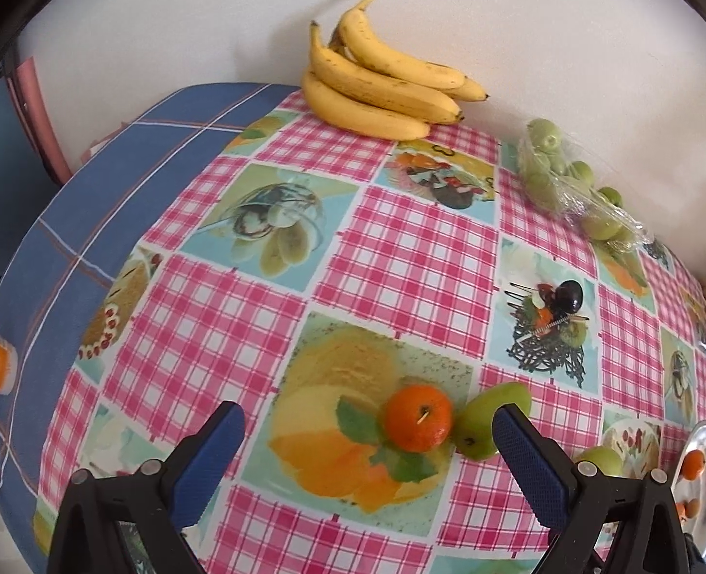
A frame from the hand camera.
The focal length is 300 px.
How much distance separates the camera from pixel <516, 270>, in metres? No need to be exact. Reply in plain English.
In camera coordinates, pixel <516, 270> has a depth of 0.23 m.
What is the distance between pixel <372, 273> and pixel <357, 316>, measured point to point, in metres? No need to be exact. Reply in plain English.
The actual distance between pixel <372, 273> and pixel <357, 316> is close to 0.04 m.
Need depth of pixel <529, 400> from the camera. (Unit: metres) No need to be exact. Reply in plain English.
As far as I can tell, pixel <529, 400> is 0.15 m from the camera.
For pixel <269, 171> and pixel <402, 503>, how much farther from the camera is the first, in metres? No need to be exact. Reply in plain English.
The extra depth of pixel <269, 171> over pixel <402, 503> is 0.13 m.
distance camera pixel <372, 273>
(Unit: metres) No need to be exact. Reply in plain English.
In camera coordinates, pixel <372, 273> has a depth of 0.21 m.
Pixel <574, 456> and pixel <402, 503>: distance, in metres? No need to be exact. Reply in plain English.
From pixel <574, 456> to pixel <402, 503> it is 0.14 m.
